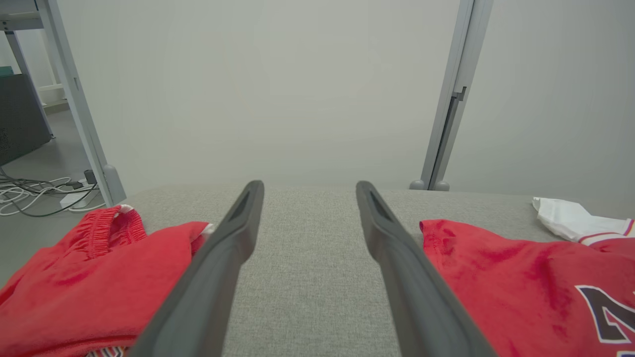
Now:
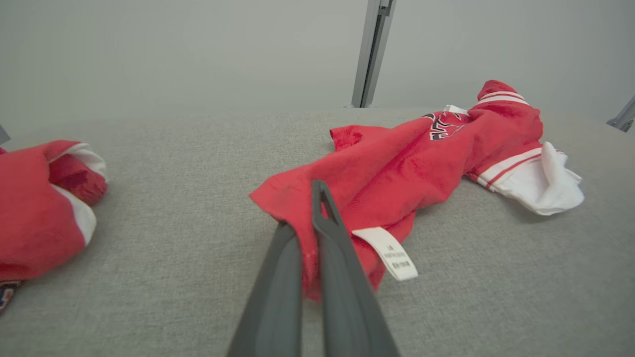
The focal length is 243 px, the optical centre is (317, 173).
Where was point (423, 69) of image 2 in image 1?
[499, 150]
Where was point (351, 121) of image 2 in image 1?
[432, 209]
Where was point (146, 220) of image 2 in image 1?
[247, 300]
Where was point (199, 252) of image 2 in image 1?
[295, 344]
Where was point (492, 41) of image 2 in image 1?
[577, 124]
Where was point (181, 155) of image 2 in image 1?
[274, 233]
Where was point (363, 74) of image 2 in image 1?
[434, 152]
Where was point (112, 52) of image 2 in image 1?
[217, 126]
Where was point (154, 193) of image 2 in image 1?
[253, 270]
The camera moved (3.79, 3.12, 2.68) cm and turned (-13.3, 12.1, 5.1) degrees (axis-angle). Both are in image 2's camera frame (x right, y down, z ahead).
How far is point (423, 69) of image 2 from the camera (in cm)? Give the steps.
In image 1: (499, 150)
Lens distortion: small
Without the rotation = (499, 150) rotated by (13.3, -12.1, -5.1) degrees = (431, 84)
Shift in y = 84 - 69 = 15 px
Pixels from centre = 84 - 173 = -89 px
Depth = (focal length * move down - pixels from centre * move ahead) / shift = (243 * 3.12 - (-89) * 2.68) / 15 = (758.16 - (-238.52)) / 15 = 996.68 / 15 = 66.4 cm
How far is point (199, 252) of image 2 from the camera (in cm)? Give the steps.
In image 1: (295, 344)
Lens distortion: small
Without the rotation = (295, 344) rotated by (13.3, -12.1, -5.1) degrees = (259, 278)
Shift in x = 259 - 199 = 60 px
Pixels from centre = 259 - 317 = -58 px
Depth = (focal length * move right - pixels from centre * move ahead) / shift = (243 * 3.79 - (-58) * 2.68) / 60 = (920.97 - (-155.44)) / 60 = 1076.41 / 60 = 17.9 cm
